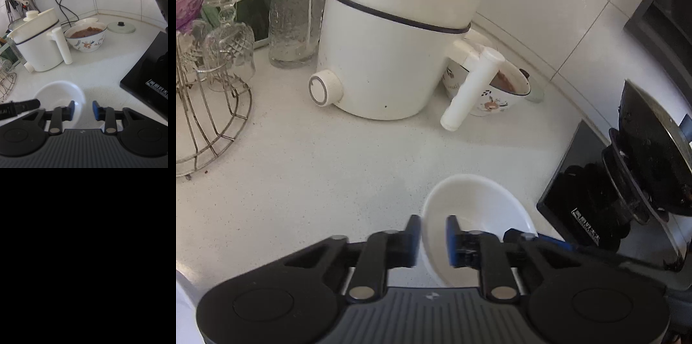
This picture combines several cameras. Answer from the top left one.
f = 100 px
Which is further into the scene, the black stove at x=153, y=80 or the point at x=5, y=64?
the point at x=5, y=64

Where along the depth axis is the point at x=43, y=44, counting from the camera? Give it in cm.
23.4 cm

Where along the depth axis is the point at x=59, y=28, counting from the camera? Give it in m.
0.191 m

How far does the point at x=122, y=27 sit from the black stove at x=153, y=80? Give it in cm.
33.6 cm

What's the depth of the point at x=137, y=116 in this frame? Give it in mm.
72 mm

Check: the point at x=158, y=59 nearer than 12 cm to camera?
no

